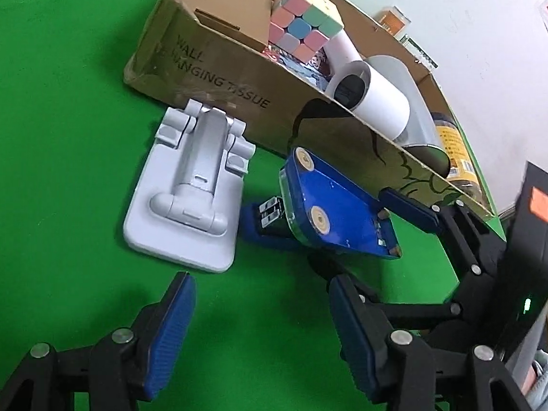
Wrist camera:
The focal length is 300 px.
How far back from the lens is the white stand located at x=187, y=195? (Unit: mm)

It's roughly 154 mm from the lens.

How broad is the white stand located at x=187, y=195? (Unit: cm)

Somewhere near 6 cm.

